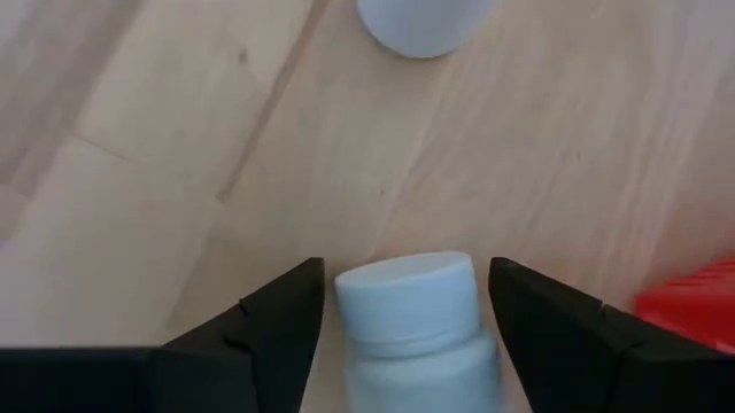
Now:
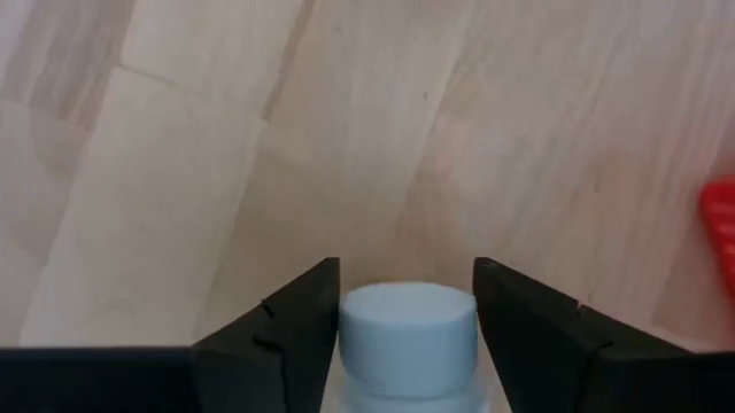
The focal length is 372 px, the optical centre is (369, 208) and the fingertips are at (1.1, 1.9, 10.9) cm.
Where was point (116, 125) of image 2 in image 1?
[61, 192]
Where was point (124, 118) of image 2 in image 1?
[71, 186]
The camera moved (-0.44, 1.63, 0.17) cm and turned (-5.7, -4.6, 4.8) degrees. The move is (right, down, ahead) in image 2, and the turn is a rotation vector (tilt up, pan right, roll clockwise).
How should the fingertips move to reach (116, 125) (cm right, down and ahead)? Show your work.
Same point in image 1: (61, 192)
Lens distortion: small
With the camera's turn undone = (61, 192) rotated by (5.7, 4.6, -4.8) degrees = (105, 180)
Disparity in y = 180 - 125 = 55 px
Pixels from centre = 180 - 208 = -28 px
Depth = (focal length * move down - pixels from centre * move ahead) / disparity = (372 * 1.63 - (-28) * 0.17) / 55 = (606.36 - (-4.76)) / 55 = 611.12 / 55 = 11.1 cm
Right of the camera = (x - centre x) * depth / focal length = (116 - 369) * 11.1 / 372 = -7.5 cm
Down from the camera = (y - centre y) * depth / focal length = (125 - 208) * 11.1 / 372 = -2.5 cm
Offset = (right, down, depth) - fingertips = (-7.5, -2.5, 11.1) - (1.1, 1.9, 10.9) = (-8.6, -4.4, 0.2) cm
Between the fingers? no
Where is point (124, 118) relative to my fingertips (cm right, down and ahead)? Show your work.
Same point in image 1: (71, 186)
Lens distortion: small
With the camera's turn undone = (71, 186) rotated by (5.7, 4.6, -4.8) degrees = (113, 174)
Disparity in y = 174 - 118 = 56 px
Pixels from centre = 174 - 208 = -34 px
Depth = (focal length * move down - pixels from centre * move ahead) / disparity = (372 * 1.63 - (-34) * 0.17) / 56 = (606.36 - (-5.78)) / 56 = 612.14 / 56 = 10.9 cm
Right of the camera = (x - centre x) * depth / focal length = (124 - 369) * 10.9 / 372 = -7.2 cm
Down from the camera = (y - centre y) * depth / focal length = (118 - 208) * 10.9 / 372 = -2.6 cm
Offset = (right, down, depth) - fingertips = (-7.2, -2.6, 10.9) - (1.1, 1.9, 10.9) = (-8.3, -4.5, 0.0) cm
Between the fingers? no
